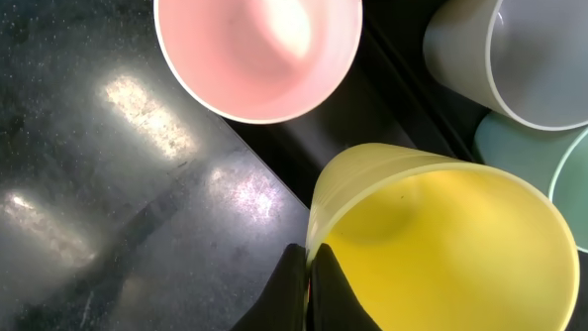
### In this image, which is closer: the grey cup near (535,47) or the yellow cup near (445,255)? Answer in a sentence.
That would be the yellow cup.

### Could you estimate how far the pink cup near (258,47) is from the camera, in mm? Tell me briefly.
Close to 198mm.

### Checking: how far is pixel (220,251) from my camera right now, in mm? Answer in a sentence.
It's roughly 242mm from the lens.

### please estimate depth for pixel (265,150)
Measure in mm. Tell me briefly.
Approximately 220mm.

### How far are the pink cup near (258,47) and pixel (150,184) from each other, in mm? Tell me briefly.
Looks like 120mm.

